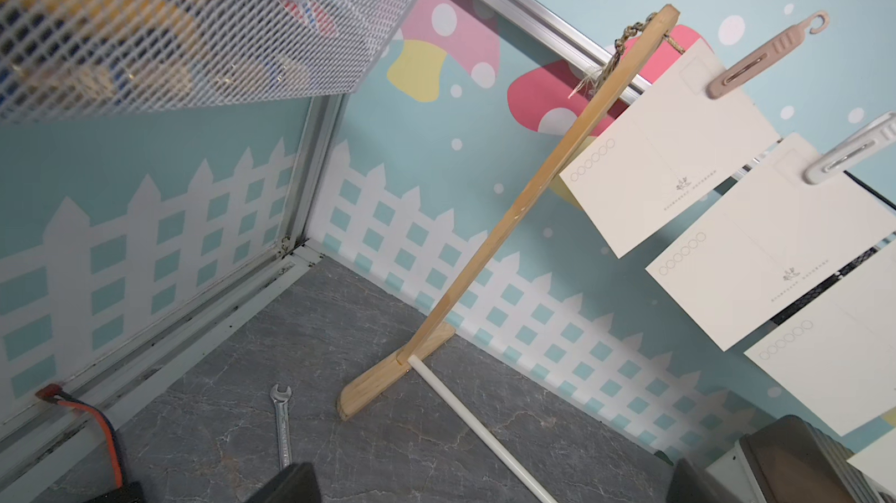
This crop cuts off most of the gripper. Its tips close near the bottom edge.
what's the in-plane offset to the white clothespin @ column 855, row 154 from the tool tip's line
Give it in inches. Approximately 9.6 inches right and 1.7 inches up.
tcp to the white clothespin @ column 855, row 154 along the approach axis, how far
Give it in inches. Close to 7.5 inches.
